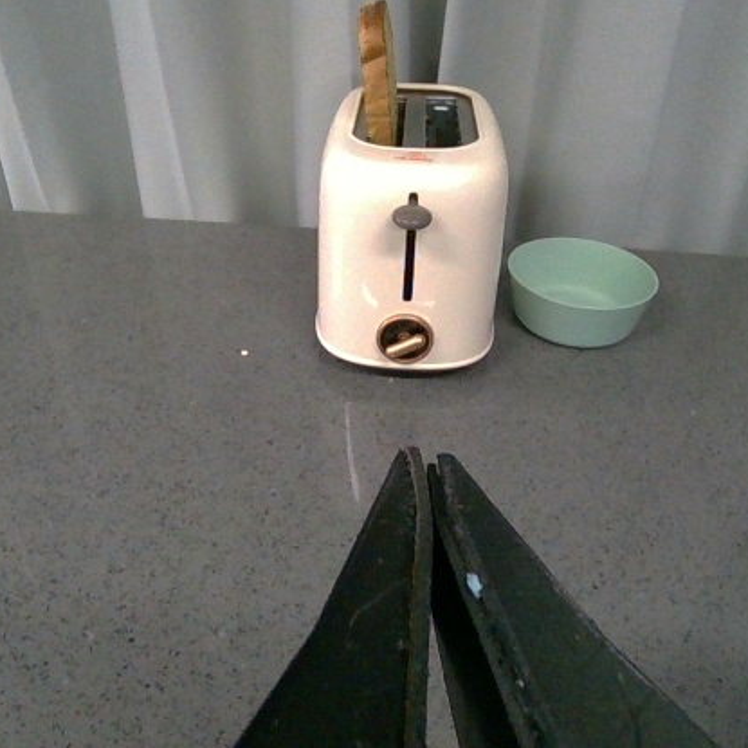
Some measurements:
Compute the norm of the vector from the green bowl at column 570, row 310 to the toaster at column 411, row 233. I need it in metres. 0.159
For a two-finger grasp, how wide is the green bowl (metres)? 0.113
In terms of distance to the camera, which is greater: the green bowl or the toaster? green bowl
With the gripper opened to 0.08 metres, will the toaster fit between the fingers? No.
